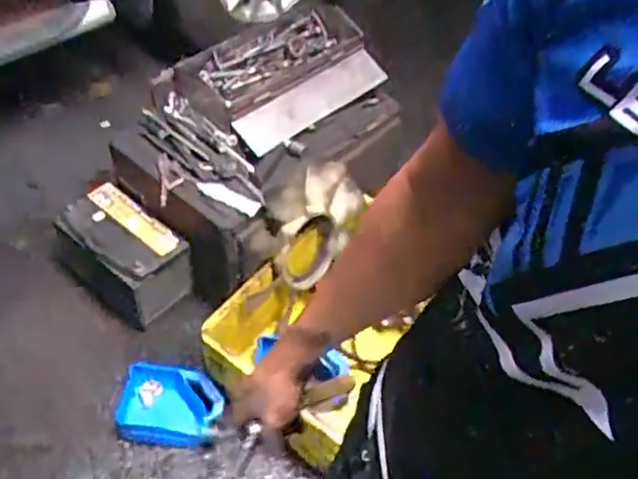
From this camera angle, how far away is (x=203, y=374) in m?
1.561

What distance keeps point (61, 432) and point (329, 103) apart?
1.038 m

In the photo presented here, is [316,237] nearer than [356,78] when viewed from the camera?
Yes

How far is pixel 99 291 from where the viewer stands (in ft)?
5.280

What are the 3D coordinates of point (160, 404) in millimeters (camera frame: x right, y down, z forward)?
(-353, 368, 1522)

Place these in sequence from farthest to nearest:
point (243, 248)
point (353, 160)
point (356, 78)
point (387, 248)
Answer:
point (356, 78) → point (353, 160) → point (243, 248) → point (387, 248)

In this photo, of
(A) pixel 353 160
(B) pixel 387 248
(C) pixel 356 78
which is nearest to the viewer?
(B) pixel 387 248

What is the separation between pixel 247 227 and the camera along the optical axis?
1521 millimetres

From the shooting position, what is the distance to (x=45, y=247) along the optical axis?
1638mm

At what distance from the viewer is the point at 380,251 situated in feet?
2.028

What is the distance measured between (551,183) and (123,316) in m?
1.471

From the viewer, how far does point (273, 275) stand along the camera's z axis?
5.181ft

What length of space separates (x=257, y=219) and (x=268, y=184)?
110mm

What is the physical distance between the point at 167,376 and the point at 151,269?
0.254 metres

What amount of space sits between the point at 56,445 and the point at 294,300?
0.613m

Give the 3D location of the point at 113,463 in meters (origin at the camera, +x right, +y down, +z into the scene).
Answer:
(-0.444, 0.486, 1.479)

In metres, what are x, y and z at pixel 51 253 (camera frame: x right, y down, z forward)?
(-0.641, 0.034, 1.636)

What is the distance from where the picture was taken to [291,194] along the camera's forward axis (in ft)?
5.170

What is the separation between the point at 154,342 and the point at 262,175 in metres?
0.490

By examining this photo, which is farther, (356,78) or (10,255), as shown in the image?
(356,78)

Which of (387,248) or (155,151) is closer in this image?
(387,248)

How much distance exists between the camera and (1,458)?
1.439 m

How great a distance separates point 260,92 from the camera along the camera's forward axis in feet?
5.814
